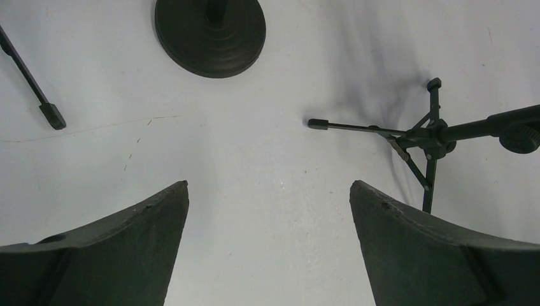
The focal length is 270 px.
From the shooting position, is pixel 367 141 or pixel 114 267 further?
pixel 367 141

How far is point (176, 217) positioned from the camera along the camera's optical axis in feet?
0.425

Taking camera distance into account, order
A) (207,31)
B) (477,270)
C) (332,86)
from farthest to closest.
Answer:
(332,86) → (207,31) → (477,270)

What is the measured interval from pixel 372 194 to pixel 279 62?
220 mm

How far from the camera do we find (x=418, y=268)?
0.263 feet

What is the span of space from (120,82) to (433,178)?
329 millimetres

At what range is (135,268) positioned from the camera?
9.2cm

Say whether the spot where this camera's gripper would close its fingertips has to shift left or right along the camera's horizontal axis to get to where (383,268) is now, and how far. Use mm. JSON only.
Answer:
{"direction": "right", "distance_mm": 45}

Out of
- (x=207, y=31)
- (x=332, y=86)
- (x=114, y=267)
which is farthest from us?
(x=332, y=86)

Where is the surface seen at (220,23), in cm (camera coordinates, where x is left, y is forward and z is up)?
(5.0, 26.7, 12.7)

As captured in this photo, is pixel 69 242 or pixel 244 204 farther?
pixel 244 204

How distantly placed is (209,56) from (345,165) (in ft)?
0.608

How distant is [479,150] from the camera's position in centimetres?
37.8

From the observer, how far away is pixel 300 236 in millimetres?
286

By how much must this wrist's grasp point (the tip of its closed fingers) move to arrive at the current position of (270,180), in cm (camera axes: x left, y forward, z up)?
(-0.1, 13.3, -0.9)

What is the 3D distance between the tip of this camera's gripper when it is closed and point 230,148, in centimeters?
13.3

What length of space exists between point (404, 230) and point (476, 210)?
0.363 m

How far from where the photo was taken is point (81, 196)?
23.1 cm

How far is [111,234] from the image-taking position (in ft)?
0.261

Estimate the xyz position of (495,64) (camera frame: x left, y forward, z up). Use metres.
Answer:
(-0.337, 0.409, 0.134)

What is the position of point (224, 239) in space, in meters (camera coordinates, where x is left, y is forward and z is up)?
(0.046, 0.262, -0.082)

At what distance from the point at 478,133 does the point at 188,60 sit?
264 millimetres

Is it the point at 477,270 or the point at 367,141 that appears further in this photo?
the point at 367,141

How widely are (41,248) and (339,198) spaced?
0.908ft

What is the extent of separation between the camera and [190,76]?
0.885 ft

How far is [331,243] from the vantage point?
0.295m

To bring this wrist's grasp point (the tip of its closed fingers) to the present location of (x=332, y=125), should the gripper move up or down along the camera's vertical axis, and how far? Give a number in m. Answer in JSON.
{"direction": "up", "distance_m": 0.049}
